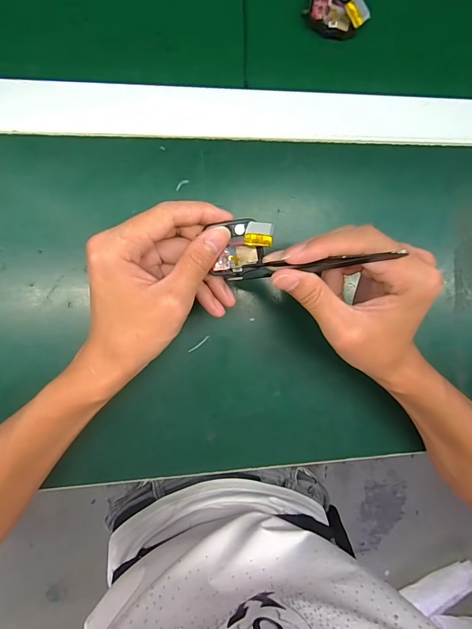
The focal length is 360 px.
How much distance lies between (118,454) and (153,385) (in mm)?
72

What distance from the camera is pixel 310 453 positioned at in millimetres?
345

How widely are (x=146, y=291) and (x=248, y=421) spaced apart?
16.8 cm

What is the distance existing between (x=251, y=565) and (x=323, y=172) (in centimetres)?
38.7

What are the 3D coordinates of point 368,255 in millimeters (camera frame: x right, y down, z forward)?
(79, -35, 217)

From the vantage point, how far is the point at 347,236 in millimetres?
219

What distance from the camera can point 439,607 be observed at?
1.090m

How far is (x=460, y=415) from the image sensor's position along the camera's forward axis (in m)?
0.288

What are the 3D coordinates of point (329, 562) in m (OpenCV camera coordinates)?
(0.094, 0.251, 0.356)

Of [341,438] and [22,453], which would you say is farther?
[341,438]

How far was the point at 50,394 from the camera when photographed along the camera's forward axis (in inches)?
9.83

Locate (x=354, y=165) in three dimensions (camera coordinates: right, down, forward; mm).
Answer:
(107, -134, 332)

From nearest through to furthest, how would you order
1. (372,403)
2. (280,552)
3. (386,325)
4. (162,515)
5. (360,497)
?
(386,325) → (372,403) → (280,552) → (162,515) → (360,497)

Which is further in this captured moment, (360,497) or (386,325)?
(360,497)

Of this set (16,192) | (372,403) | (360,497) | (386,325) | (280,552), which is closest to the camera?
(386,325)

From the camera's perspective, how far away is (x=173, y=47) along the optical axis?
0.318 metres

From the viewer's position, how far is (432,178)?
0.342 m

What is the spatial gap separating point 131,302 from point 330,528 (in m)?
0.460

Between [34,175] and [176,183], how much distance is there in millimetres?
114

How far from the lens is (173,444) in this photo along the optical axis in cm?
33.4

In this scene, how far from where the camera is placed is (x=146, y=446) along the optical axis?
12.96 inches

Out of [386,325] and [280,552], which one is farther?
[280,552]

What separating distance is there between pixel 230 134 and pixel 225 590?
1.370 feet
